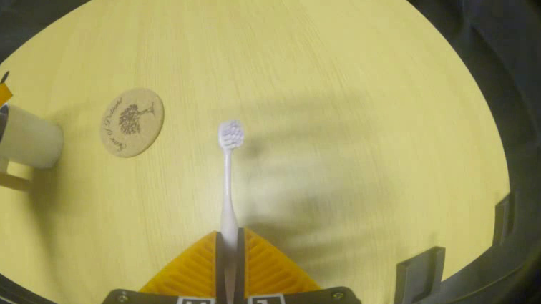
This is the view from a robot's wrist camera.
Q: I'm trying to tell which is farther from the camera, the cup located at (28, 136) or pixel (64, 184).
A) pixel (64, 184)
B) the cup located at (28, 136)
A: A)
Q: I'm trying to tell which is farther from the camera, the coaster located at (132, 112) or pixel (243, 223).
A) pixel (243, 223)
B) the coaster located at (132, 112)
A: B)
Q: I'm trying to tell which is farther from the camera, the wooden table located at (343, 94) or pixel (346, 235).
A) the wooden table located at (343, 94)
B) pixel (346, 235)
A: A)
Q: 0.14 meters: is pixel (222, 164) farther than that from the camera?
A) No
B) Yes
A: B)
